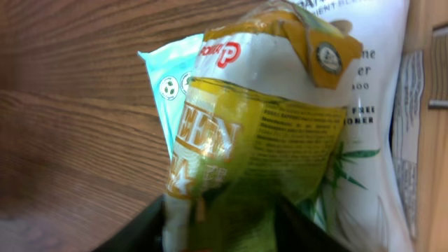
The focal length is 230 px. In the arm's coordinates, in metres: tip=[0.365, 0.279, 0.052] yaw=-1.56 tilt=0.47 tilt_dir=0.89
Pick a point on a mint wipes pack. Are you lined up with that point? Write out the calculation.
Mint wipes pack: pixel (170, 61)
Going straight down, the gripper lands at: (221, 208)
Error right in the picture ≈ -0.054 m
Error up in the picture ≈ 0.069 m
Picture right, in the arm's axes = (cos(yaw), sin(yaw)) = (cos(-1.56), sin(-1.56)) = (0.011, -1.000)
Picture up, in the arm's axes = (-sin(yaw), cos(yaw)) = (1.000, 0.011)
Move = error right × picture right + error up × picture up = -0.054 × (0.011, -1.000) + 0.069 × (1.000, 0.011) = (0.068, 0.055) m
Target = tip + move = (0.365, 0.279) + (0.068, 0.055) = (0.433, 0.334) m
Length of the move = √(0.068² + 0.055²) = 0.087 m
Lined up (within 0.02 m)? 0.087 ≥ 0.02, so no
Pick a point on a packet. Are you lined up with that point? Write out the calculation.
Packet: pixel (276, 65)
Going straight down, the gripper lands at: (221, 208)
Error right in the picture ≈ 0.022 m
Error up in the picture ≈ 0.057 m
Picture right, in the arm's axes = (cos(yaw), sin(yaw)) = (cos(-1.56), sin(-1.56)) = (0.011, -1.000)
Picture up, in the arm's axes = (-sin(yaw), cos(yaw)) = (1.000, 0.011)
Move = error right × picture right + error up × picture up = 0.022 × (0.011, -1.000) + 0.057 × (1.000, 0.011) = (0.057, -0.021) m
Target = tip + move = (0.365, 0.279) + (0.057, -0.021) = (0.422, 0.258) m
Length of the move = √(0.057² + (-0.021)²) = 0.061 m
Lined up (within 0.02 m)? 0.061 ≥ 0.02, so no
